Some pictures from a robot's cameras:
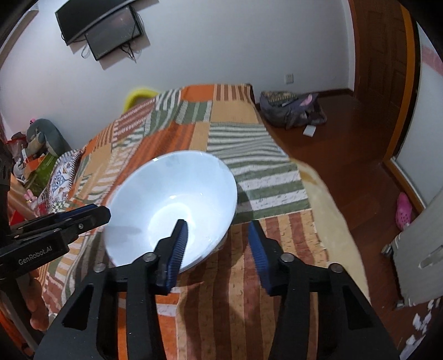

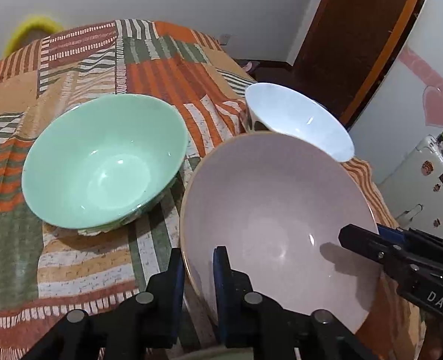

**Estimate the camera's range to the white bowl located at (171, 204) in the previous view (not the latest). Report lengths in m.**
0.225 m

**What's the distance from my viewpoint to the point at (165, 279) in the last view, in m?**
0.089 m

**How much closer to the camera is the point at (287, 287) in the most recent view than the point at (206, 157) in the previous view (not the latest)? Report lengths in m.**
0.063 m

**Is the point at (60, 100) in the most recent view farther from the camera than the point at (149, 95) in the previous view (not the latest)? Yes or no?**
no

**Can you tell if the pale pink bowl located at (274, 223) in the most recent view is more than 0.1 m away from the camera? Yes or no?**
yes

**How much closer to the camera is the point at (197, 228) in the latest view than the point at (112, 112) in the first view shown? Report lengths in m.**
1.045 m

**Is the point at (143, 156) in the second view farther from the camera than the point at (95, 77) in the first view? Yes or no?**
no

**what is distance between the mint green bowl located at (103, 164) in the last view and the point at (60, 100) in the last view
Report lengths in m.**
0.198 m

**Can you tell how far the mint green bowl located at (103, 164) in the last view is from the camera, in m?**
0.199 m

